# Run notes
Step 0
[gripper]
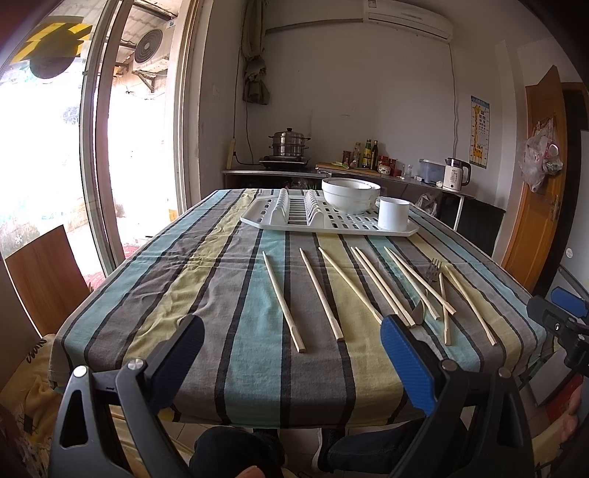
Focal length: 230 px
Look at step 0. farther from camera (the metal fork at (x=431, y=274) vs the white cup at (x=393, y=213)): white cup
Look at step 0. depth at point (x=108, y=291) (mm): 233
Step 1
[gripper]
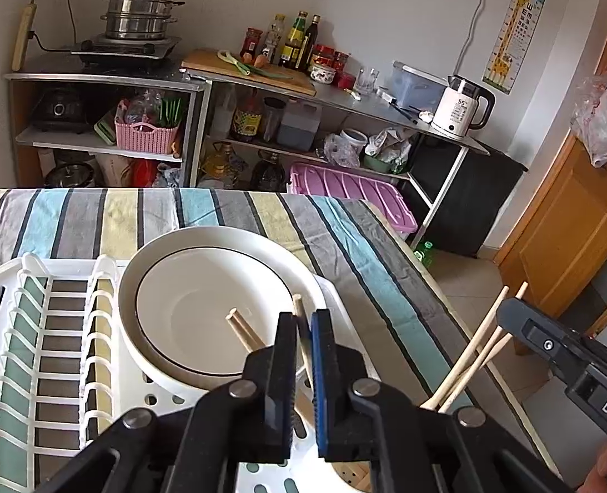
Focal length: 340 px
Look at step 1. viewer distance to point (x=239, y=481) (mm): 200
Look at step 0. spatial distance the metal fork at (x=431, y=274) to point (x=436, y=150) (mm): 1830
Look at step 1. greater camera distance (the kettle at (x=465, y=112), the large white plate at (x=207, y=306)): kettle
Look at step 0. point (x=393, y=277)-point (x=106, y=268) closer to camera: point (x=393, y=277)
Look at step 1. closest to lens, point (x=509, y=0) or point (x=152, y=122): point (x=152, y=122)
